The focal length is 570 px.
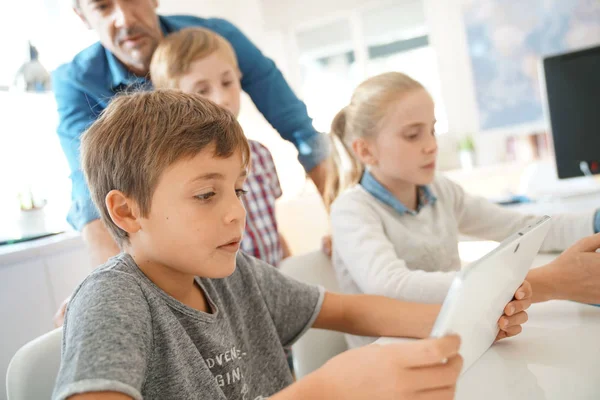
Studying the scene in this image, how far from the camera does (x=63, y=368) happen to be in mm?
566

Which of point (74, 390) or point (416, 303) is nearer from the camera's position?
point (74, 390)

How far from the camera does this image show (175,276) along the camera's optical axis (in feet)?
2.62

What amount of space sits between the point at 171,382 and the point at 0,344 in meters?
1.11

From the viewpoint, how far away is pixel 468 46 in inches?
203

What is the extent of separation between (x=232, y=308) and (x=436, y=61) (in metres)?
4.82

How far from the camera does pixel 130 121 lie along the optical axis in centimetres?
75

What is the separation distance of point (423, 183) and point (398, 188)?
0.08 metres

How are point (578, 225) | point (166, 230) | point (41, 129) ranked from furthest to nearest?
point (41, 129) > point (578, 225) > point (166, 230)

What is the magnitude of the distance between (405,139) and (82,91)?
0.86 metres

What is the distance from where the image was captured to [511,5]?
4.97 meters

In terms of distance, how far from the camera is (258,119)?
4781mm

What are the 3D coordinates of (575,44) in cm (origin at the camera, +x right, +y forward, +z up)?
(236, 485, 133)

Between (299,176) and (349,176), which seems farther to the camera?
(299,176)

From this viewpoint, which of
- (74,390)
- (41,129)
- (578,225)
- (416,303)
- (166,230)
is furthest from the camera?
(41,129)

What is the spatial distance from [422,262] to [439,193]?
0.85ft

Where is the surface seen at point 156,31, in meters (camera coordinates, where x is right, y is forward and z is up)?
(-0.40, 1.58, 0.47)

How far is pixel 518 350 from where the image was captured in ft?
2.49

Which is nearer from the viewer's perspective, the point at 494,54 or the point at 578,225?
the point at 578,225

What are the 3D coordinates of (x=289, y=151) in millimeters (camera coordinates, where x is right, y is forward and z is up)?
(-93, 5027, 431)

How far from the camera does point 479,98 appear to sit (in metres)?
5.20

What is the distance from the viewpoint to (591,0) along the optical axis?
4730mm

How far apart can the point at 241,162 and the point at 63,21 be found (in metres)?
2.37
